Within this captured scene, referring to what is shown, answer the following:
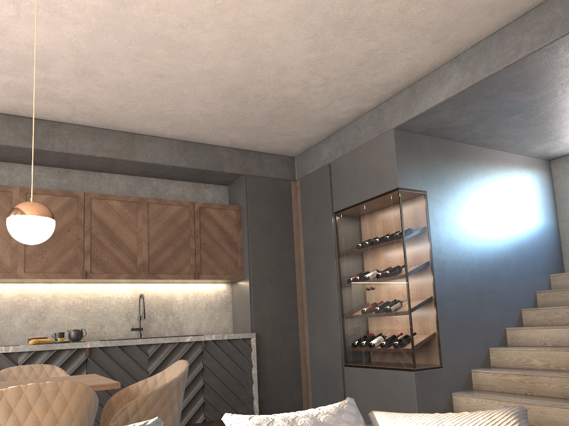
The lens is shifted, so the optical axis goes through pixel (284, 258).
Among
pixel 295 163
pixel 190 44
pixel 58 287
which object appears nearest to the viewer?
pixel 190 44

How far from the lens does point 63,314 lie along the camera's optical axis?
16.1 ft

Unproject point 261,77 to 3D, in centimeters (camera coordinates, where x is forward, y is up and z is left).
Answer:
(407, 150, 19)

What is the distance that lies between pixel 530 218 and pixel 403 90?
2.15 m

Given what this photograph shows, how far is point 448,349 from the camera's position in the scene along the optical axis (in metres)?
4.43

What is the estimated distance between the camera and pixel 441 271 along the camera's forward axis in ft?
14.9

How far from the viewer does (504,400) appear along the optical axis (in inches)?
154

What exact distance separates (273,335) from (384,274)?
1.56 metres

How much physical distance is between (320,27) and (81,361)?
11.2 feet

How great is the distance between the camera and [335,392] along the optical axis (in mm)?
5135

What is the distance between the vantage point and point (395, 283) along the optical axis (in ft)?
14.6

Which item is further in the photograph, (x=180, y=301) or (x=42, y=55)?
(x=180, y=301)

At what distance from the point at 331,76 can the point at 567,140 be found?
8.87ft

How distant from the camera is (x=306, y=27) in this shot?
3413 millimetres

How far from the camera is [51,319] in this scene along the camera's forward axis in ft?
15.9

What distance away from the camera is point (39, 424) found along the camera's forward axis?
72.9 inches

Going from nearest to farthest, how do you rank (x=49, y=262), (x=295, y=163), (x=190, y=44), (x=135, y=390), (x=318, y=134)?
(x=135, y=390) → (x=190, y=44) → (x=49, y=262) → (x=318, y=134) → (x=295, y=163)

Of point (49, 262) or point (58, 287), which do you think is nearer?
point (49, 262)

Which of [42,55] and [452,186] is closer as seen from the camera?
[42,55]

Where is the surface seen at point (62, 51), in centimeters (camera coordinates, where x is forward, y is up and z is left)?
(356, 150, 161)

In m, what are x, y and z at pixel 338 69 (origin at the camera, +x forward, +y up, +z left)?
(4.00, 1.54, -0.44)

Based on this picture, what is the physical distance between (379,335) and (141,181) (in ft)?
10.2

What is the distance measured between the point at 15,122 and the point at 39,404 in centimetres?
356
